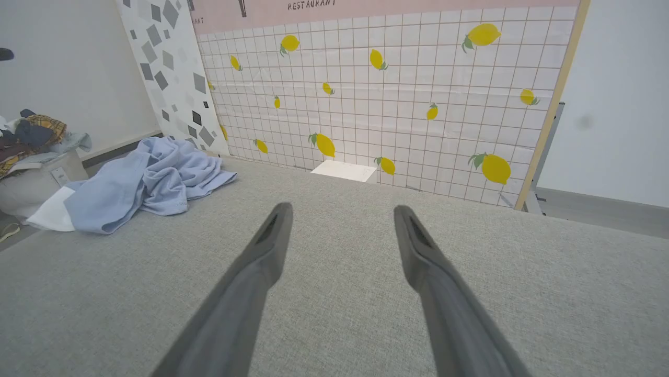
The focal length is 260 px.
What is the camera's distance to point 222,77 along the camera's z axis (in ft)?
3.537

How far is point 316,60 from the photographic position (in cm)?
86.1

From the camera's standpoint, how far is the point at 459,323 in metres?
0.062

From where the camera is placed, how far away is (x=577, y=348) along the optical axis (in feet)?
0.565

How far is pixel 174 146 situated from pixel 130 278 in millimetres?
221

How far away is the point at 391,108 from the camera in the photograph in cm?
82.2

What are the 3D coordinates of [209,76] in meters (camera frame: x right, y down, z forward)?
(-0.541, -0.477, 1.108)

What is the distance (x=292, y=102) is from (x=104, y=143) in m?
1.434

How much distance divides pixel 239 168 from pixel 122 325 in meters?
0.319

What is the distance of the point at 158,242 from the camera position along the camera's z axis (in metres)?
0.310

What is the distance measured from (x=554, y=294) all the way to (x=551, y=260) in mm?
48

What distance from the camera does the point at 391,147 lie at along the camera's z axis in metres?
0.883

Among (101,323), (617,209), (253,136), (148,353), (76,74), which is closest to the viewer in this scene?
(148,353)

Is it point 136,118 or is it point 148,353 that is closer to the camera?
point 148,353

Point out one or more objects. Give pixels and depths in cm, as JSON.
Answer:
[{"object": "garment", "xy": [141, 184], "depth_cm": 35.9}]

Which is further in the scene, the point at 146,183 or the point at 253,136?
the point at 253,136

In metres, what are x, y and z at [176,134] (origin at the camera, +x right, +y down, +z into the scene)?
(-0.887, -0.293, 1.437)

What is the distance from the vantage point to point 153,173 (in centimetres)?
35.6
